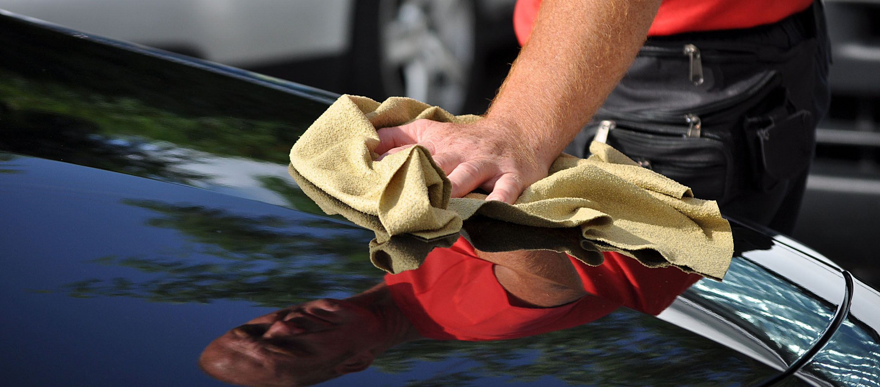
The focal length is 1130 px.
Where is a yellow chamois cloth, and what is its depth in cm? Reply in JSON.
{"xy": [550, 201], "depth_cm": 78.5}
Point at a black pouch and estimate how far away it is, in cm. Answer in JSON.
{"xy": [704, 118], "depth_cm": 109.9}
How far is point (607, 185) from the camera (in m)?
0.820
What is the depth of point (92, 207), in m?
0.688
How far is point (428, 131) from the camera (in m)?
0.897
